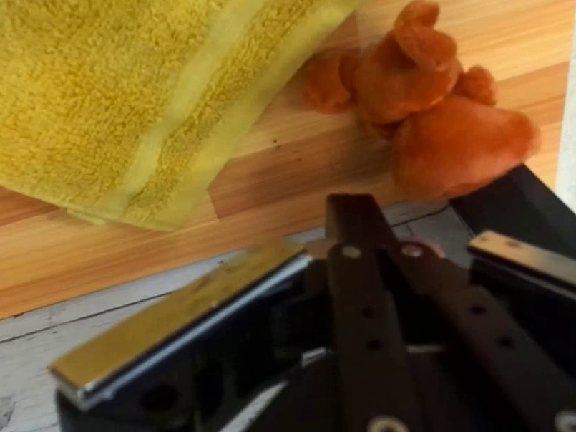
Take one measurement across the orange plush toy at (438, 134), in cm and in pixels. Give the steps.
Real size: about 6.0 cm
Edge pixels: (368, 49), (481, 186)
Apparent size = sqrt((481 - 368)^2 + (186 - 49)^2) = 178 px
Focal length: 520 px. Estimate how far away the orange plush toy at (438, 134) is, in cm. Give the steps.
Depth = focal length * real size / apparent size = 520 * 6.0 / 178 = 17.5 cm
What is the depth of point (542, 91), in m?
0.224
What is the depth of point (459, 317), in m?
0.093
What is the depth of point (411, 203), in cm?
24.0
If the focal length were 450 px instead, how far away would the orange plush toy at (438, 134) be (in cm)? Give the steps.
Depth = focal length * real size / apparent size = 450 * 6.0 / 178 = 15.2 cm
